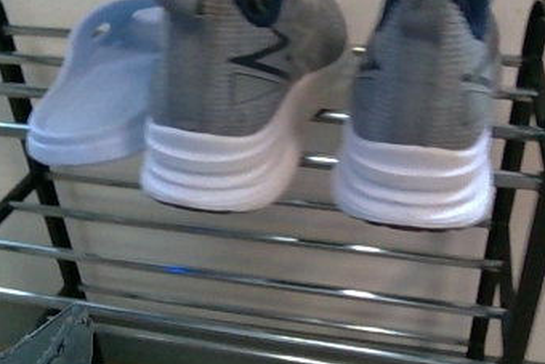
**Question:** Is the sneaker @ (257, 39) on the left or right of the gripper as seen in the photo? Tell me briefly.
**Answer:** The sneaker @ (257, 39) lies to the gripper's left.

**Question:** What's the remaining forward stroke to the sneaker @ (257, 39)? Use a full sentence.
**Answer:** The approach-axis offset between the TCP and the sneaker @ (257, 39) is 246 millimeters.

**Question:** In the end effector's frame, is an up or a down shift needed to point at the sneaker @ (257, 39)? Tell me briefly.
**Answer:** Shift down.

